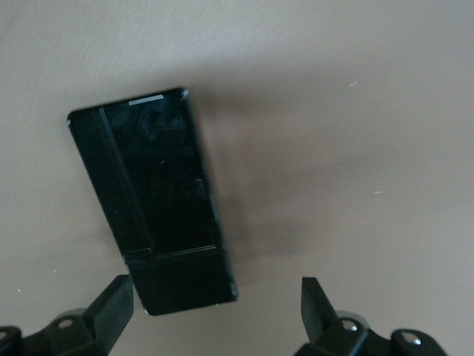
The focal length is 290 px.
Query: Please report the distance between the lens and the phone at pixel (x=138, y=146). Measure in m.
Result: 0.163 m
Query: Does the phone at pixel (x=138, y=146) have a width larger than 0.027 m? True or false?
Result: True
